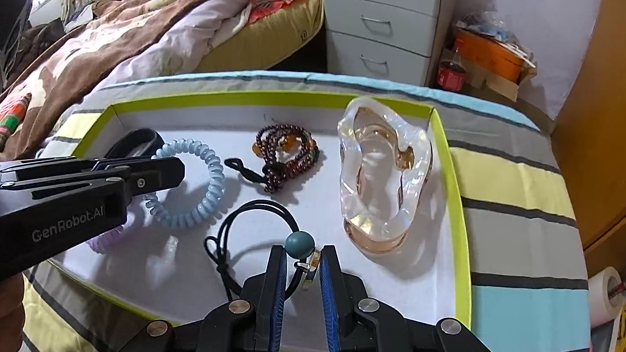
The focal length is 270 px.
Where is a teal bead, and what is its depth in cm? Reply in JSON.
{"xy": [298, 245], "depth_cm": 11.2}
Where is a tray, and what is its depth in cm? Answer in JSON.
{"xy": [160, 273], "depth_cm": 13.7}
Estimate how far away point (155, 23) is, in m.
0.629
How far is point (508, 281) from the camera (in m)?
0.117
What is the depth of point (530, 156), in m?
0.167
